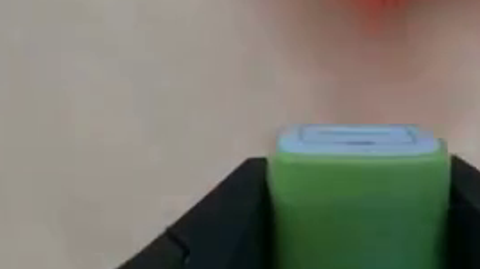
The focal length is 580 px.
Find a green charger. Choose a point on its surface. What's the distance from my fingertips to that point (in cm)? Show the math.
Where the fingertips would meet: at (358, 183), depth ≈ 10.9 cm
Green charger: at (359, 176), depth ≈ 8.5 cm
Forward = object depth - fingertip depth = 8.5 - 10.9 = -2.4 cm
Right of the fingertips ≈ -0.2 cm
Down from the fingertips ≈ -0.5 cm
Total distance = √(forward² + right² + down²) = √((-2.4)² + (-0.2)² + (-0.5)²) = 2.5 cm
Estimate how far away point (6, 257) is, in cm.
25.8
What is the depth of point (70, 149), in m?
0.272
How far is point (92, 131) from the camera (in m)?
0.274
